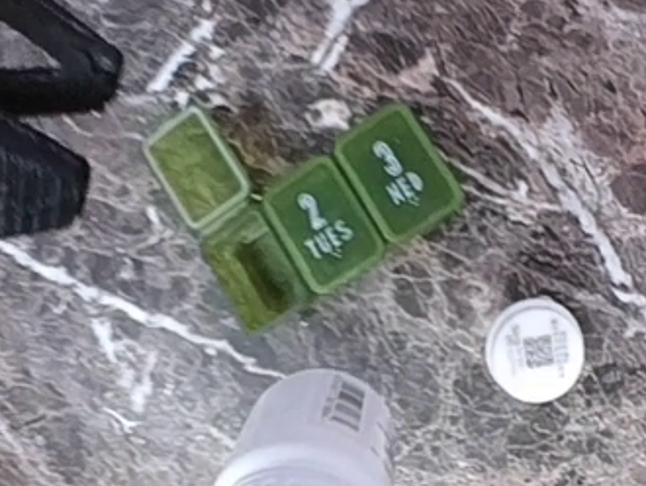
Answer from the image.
**Question:** Find the distance between the spot at x=384, y=26 and the camera. A rough figure will do.
**Answer:** approx. 238 millimetres

**Question:** Say which is more distant from the camera: the spot at x=314, y=259 or the spot at x=139, y=57.
**Answer:** the spot at x=139, y=57

**Question:** Along the viewing direction, how far away is the spot at x=331, y=83? A rough figure will do.
**Answer:** approx. 244 millimetres

**Question:** am i right that the spot at x=26, y=379 is further from camera than the spot at x=296, y=314
Reply YES or NO.
**Answer:** YES

**Question:** how far away is the spot at x=296, y=314 from the spot at x=331, y=83
A rough figure will do.
**Answer:** approx. 86 millimetres

**Question:** Determine whether the spot at x=67, y=483 is located at a distance greater than 600 millimetres from the camera. Reply YES or NO.
**Answer:** NO

